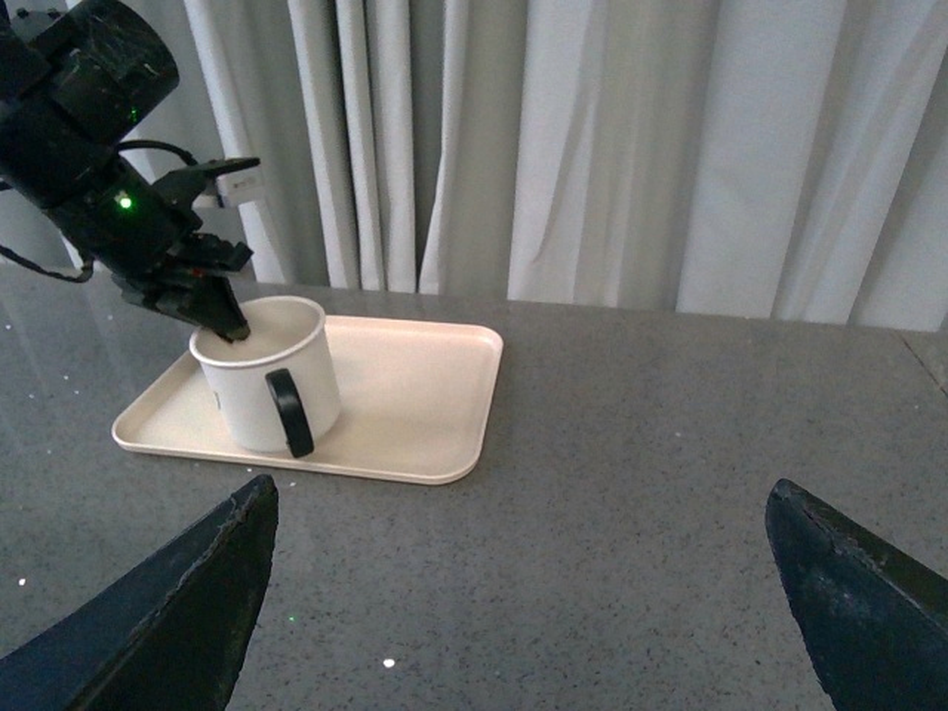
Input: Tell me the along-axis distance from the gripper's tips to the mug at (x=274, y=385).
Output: 268 millimeters more.
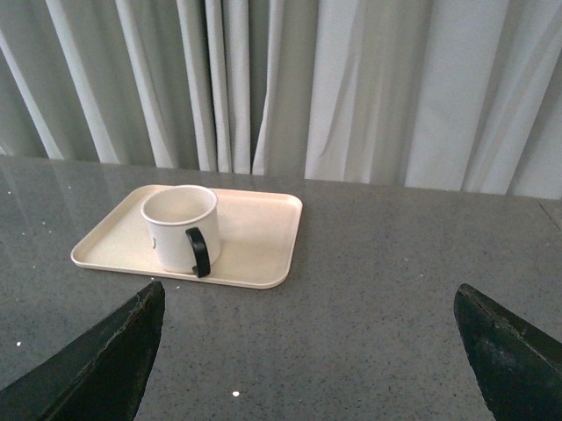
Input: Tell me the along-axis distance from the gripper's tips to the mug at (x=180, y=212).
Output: 355 millimeters more.
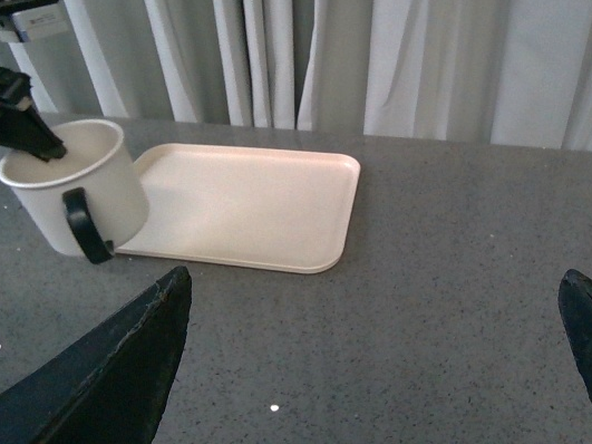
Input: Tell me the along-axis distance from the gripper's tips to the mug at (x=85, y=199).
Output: 238 millimeters more.
